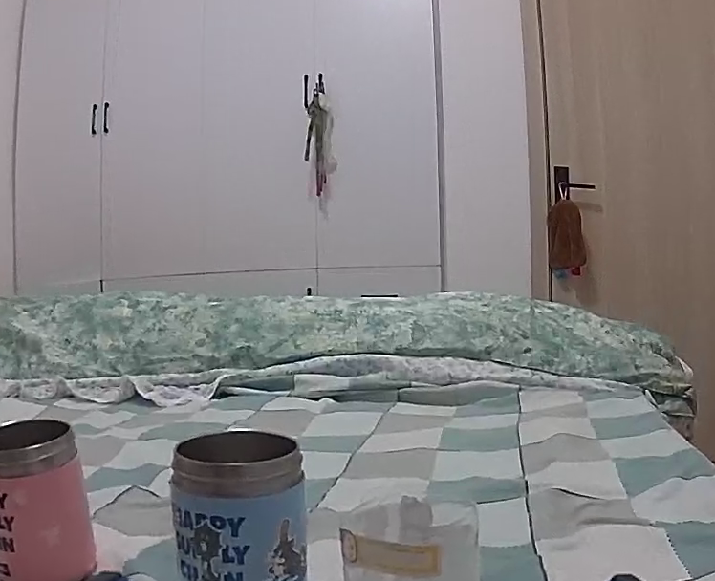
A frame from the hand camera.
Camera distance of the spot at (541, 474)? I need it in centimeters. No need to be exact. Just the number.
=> 68
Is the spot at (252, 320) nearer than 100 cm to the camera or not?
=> no
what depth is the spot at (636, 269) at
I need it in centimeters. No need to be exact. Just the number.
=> 232
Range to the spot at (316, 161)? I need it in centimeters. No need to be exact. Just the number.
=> 249
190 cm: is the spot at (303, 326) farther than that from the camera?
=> no
